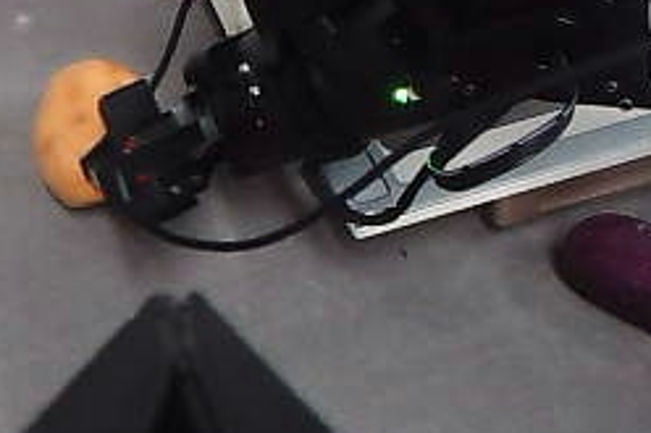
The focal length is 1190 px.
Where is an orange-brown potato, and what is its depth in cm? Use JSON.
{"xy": [64, 124], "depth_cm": 61.2}
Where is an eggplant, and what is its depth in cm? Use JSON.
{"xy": [623, 263], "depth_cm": 52.7}
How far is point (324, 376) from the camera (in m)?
0.538
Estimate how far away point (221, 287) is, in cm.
57.9
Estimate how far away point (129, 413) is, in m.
0.100
